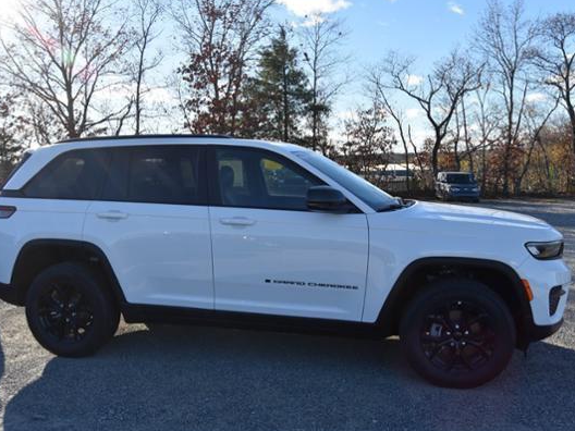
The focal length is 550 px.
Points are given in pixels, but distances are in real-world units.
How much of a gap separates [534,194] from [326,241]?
123 feet

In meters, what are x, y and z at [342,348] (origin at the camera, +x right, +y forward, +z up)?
(0.48, 4.78, -1.17)

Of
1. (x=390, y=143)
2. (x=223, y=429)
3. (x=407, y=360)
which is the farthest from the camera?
(x=390, y=143)

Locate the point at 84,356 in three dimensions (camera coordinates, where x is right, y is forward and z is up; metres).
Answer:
(-1.68, 4.46, -1.17)

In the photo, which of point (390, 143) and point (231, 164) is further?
point (390, 143)

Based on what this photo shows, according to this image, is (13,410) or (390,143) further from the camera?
(390,143)

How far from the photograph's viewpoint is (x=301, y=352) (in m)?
4.69

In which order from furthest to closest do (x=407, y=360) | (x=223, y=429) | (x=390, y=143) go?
(x=390, y=143)
(x=407, y=360)
(x=223, y=429)

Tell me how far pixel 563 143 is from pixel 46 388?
1902 inches

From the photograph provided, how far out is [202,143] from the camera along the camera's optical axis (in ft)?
14.5

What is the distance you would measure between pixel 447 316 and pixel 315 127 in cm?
3335

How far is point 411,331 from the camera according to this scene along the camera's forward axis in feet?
12.8

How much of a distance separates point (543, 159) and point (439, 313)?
167 ft

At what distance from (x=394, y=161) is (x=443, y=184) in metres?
7.91

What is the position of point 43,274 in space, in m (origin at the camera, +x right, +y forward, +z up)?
(-2.03, 4.47, -0.49)

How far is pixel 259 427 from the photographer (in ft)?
11.0

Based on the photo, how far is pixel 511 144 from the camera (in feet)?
134

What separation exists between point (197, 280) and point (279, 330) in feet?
2.42

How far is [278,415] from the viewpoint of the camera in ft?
11.5

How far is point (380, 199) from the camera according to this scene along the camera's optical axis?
14.4 feet

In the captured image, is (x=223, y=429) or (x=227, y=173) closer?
(x=223, y=429)

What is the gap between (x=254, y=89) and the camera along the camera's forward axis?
34.4 meters

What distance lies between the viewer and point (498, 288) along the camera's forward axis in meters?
4.04
